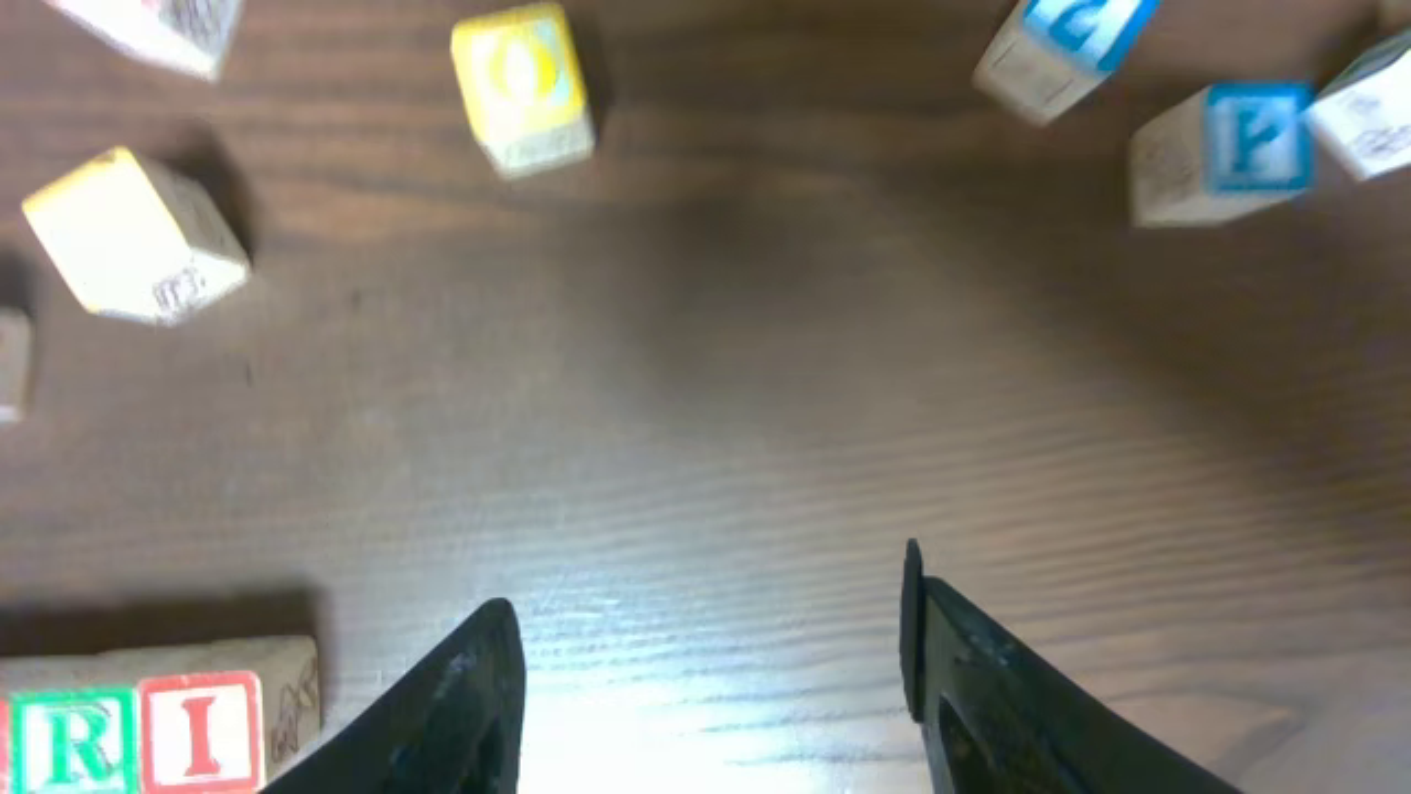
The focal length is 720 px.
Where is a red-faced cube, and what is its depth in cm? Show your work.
Pixel: (203, 731)
Edges: (143, 736), (260, 731)
Size in the image = sqrt((260 - 143)^2 + (736 - 731)^2) = 117 px
True size ≈ 2.8 cm
Depth = focal length * true size / size in the image = 720 * 2.8 / 117 = 17.2 cm
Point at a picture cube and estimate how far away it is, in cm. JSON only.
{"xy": [1222, 153], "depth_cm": 19.3}
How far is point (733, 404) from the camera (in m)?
0.217
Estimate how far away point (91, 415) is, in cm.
20.7
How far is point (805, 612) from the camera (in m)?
0.216
